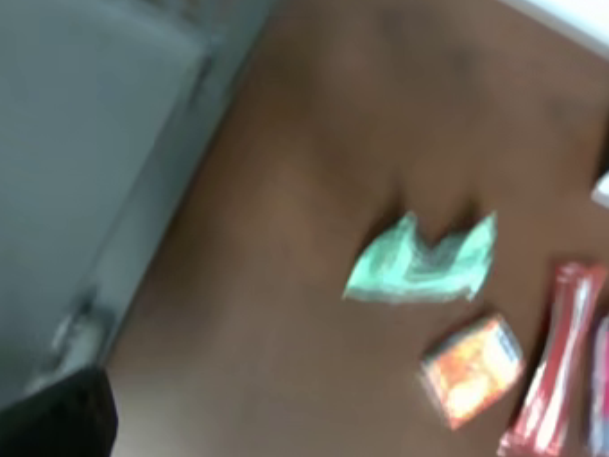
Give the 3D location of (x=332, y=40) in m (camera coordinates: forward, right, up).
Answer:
(0.539, 0.027, 0.177)

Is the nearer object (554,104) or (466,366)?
(466,366)

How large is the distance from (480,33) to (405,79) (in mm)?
102

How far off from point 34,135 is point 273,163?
180mm

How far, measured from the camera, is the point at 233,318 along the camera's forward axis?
48.4 centimetres

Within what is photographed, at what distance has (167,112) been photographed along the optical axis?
1.547 ft

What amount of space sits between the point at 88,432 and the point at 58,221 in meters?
0.38

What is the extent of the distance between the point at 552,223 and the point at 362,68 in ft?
0.77

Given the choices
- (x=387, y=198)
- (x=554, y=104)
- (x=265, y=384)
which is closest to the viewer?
(x=265, y=384)

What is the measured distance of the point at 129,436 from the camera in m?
0.46

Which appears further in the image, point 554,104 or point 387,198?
point 554,104

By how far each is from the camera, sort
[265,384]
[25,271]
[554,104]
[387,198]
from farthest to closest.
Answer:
[554,104], [387,198], [265,384], [25,271]

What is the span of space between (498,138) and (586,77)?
0.433ft

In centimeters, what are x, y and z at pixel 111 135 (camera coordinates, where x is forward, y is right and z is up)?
(46.4, -14.5, 7.2)

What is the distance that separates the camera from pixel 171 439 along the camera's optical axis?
0.46 meters

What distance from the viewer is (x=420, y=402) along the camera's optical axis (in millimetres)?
491

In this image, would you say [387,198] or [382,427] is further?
[387,198]

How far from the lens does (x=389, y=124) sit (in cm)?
53.2

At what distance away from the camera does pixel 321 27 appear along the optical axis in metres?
0.54

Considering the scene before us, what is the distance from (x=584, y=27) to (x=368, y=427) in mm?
457

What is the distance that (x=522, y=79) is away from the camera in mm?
561

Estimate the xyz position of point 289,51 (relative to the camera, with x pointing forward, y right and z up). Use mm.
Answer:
(531, -13, 162)

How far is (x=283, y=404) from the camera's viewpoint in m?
0.48
